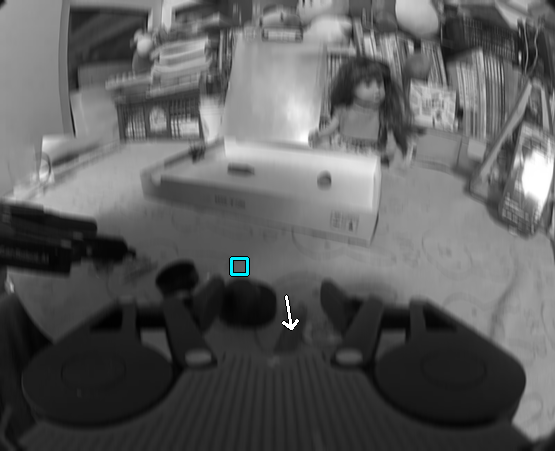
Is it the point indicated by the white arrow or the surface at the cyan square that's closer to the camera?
the point indicated by the white arrow
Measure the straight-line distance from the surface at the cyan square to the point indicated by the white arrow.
7.7 centimeters
